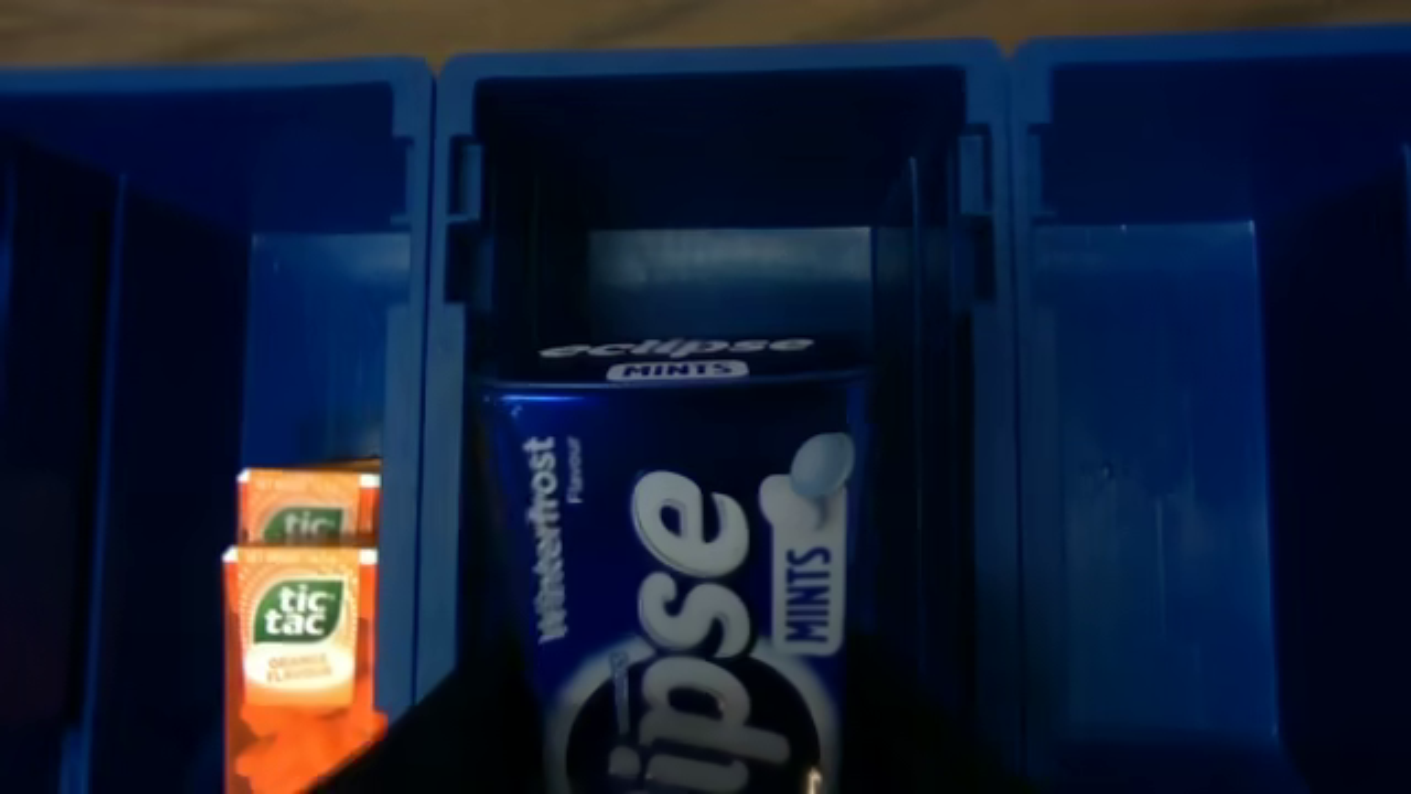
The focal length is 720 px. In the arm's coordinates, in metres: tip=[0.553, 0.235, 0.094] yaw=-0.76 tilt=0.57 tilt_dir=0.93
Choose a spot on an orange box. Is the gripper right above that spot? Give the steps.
Orange box: at (305, 508)
Spot straight below the gripper: (704, 625)
Offset right in the image ~ -0.099 m
Offset up in the image ~ 0.008 m
Image right, in the arm's axes = (cos(yaw), sin(yaw)) = (cos(-0.76), sin(-0.76)) = (0.725, -0.689)
Image up, in the arm's axes = (-sin(yaw), cos(yaw)) = (0.689, 0.725)
Move = offset right * image right + offset up * image up = -0.099 * (0.725, -0.689) + 0.008 * (0.689, 0.725) = (-0.066, 0.074) m
New position = tip + move = (0.553, 0.235) + (-0.066, 0.074) = (0.487, 0.309) m
Length of the move = sqrt((-0.066)**2 + 0.074**2) = 0.099 m
Lined up (within 0.02 m)? 0.099 >= 0.02, so no
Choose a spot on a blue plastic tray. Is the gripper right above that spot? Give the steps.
Blue plastic tray: at (212, 201)
Spot straight below the gripper: (704, 625)
Offset right in the image ~ -0.130 m
Offset up in the image ~ 0.083 m
Image right, in the arm's axes = (cos(yaw), sin(yaw)) = (cos(-0.76), sin(-0.76)) = (0.725, -0.689)
Image up, in the arm's axes = (-sin(yaw), cos(yaw)) = (0.689, 0.725)
Move = offset right * image right + offset up * image up = -0.130 * (0.725, -0.689) + 0.083 * (0.689, 0.725) = (-0.037, 0.150) m
New position = tip + move = (0.553, 0.235) + (-0.037, 0.150) = (0.516, 0.385) m
Length of the move = sqrt((-0.037)**2 + 0.150**2) = 0.154 m
Lined up (within 0.02 m)? 0.154 >= 0.02, so no
